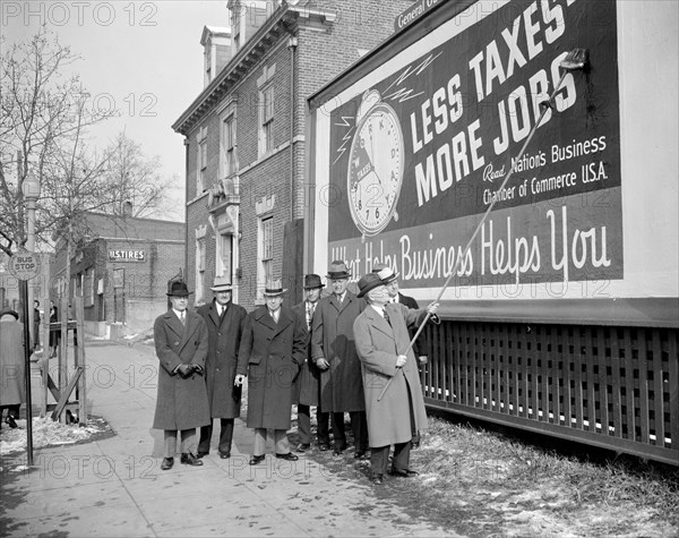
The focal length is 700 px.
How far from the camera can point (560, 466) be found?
19.3 feet

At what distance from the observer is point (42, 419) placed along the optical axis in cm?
934

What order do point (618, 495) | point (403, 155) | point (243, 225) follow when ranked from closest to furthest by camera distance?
point (618, 495)
point (403, 155)
point (243, 225)

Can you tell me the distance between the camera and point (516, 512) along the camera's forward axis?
5.14 m

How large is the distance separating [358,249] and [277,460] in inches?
130

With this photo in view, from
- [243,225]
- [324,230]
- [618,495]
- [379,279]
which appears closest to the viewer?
[618,495]

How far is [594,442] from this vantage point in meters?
5.42

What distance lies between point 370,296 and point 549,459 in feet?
6.91

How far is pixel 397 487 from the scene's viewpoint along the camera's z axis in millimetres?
6031

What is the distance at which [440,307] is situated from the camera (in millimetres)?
7484

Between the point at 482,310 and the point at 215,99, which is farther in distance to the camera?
the point at 215,99

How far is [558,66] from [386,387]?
310 centimetres

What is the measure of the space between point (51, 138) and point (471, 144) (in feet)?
32.5

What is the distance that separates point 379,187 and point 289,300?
13.5 ft

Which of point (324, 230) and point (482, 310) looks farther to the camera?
point (324, 230)

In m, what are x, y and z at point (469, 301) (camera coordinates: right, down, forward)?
(1.30, 0.33, 7.02)

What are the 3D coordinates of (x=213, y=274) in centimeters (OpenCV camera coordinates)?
(-392, 18, 2170)

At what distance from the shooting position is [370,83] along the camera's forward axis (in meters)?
9.41

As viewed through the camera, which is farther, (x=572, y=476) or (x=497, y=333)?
(x=497, y=333)

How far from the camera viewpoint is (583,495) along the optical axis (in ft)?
17.3

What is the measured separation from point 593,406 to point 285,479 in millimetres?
2835

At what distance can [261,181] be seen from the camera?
58.3ft

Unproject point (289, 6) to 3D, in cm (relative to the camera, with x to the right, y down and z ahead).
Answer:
(-111, -579, 1541)
